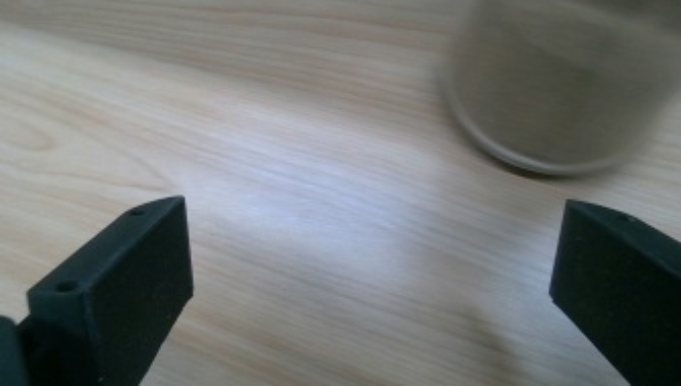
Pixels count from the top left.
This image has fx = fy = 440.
Measured from the camera, the closer of pixel (x=340, y=338) and pixel (x=263, y=141) is pixel (x=340, y=338).
Pixel (x=153, y=189) is at a depth of 145 mm.
The camera is separated from pixel (x=55, y=261) by 133 mm.
The front-to-back separation from pixel (x=499, y=356) back to pixel (x=373, y=181) is 27 mm.
The depth of pixel (x=436, y=84) is 166 mm.
A string stretched from pixel (x=436, y=84) to pixel (x=55, y=261) would measure 141 mm.
